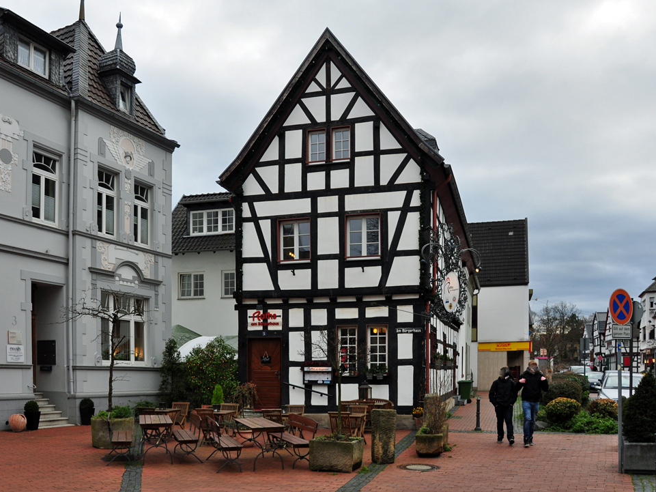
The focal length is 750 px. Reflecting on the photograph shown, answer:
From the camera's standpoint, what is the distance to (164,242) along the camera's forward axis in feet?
83.2

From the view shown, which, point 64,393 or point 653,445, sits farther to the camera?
point 64,393

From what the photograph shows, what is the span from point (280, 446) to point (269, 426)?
84cm

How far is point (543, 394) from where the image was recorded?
22.5m

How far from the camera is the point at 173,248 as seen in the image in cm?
3324

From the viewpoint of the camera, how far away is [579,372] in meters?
42.9

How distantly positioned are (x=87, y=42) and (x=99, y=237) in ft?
22.4

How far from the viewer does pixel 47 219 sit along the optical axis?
68.0ft

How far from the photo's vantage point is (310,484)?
1155cm

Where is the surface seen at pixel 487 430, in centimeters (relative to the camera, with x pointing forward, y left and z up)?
(1895, -402, -467)

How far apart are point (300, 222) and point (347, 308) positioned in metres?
2.91

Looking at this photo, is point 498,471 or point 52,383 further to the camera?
point 52,383

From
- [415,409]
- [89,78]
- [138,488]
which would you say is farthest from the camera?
[89,78]

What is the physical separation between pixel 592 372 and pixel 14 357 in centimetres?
3611

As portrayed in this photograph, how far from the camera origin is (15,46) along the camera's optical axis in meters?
20.3

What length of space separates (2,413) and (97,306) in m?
4.28

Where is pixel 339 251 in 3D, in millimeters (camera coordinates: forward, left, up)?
(21018, -326, -153)

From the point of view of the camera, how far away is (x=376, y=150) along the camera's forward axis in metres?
21.0

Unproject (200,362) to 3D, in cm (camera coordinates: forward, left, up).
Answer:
(2358, 402, -368)

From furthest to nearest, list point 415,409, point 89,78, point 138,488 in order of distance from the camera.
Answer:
point 89,78
point 415,409
point 138,488

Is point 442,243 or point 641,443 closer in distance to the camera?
point 641,443

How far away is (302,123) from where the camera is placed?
2181cm

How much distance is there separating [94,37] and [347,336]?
44.3ft
